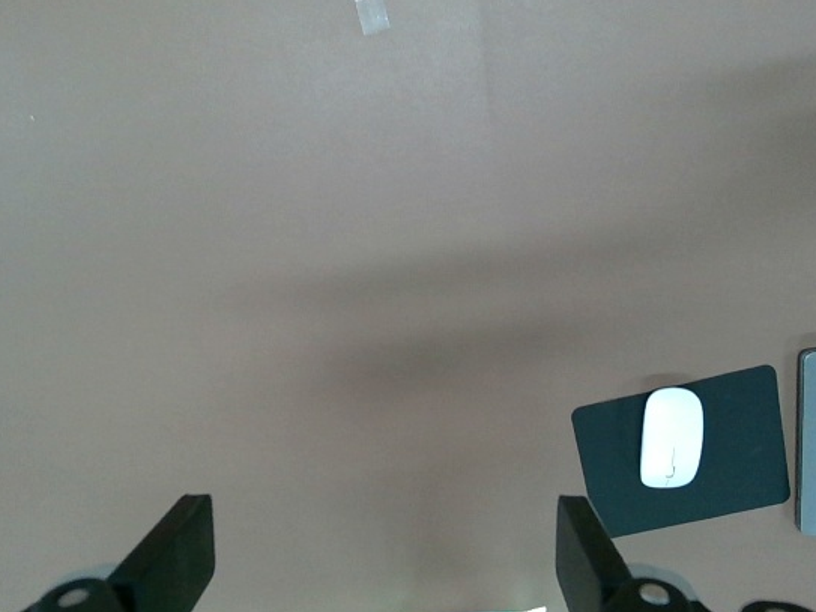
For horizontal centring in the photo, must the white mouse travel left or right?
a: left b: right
a
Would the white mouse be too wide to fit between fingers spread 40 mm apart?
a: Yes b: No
a
